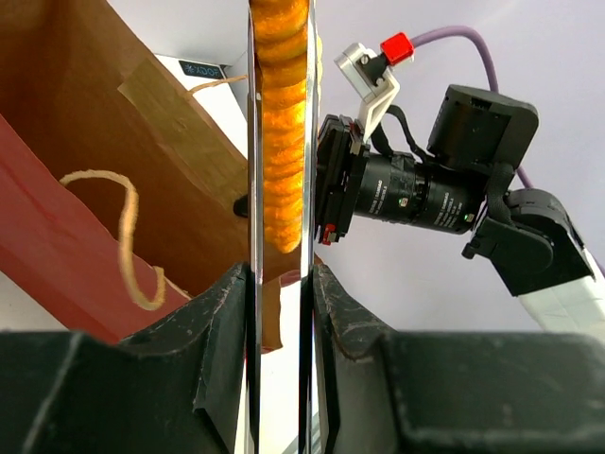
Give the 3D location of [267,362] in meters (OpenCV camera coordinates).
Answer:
(-0.042, 0.203, 0.569)

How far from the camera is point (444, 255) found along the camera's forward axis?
68.7cm

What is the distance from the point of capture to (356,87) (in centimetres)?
28.3

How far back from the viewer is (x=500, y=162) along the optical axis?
0.28 metres

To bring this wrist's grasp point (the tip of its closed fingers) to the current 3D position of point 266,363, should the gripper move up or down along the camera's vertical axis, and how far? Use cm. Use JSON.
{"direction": "down", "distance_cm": 18.6}

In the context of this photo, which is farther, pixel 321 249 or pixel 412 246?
pixel 321 249

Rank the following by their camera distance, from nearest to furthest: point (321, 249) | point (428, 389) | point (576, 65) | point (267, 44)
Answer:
point (428, 389), point (267, 44), point (576, 65), point (321, 249)

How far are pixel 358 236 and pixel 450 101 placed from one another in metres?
0.50

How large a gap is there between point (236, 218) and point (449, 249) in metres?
0.47

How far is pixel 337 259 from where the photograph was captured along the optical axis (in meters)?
0.81

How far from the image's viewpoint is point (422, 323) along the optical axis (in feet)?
2.45

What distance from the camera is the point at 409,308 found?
29.56 inches

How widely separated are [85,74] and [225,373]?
320 millimetres

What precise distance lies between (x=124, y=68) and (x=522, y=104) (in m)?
0.31

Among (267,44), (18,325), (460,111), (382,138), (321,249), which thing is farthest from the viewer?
(321,249)

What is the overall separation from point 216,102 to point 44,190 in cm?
55.4

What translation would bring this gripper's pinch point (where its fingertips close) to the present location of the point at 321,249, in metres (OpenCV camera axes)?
(0.063, 0.024, 0.666)

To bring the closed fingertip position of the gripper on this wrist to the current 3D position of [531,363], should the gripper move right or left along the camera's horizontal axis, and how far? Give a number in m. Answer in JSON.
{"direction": "right", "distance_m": 0.026}

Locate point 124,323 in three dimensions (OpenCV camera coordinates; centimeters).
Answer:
(-16.0, 8.7, 34.5)

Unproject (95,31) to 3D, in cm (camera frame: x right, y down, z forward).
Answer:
(-15.8, -15.8, 29.1)

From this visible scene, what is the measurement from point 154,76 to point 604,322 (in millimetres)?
405

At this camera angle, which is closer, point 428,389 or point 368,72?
point 428,389

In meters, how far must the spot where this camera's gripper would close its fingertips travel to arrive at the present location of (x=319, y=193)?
0.17

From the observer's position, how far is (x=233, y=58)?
803 mm

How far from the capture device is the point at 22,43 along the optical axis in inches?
11.59

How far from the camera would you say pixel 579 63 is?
514 mm
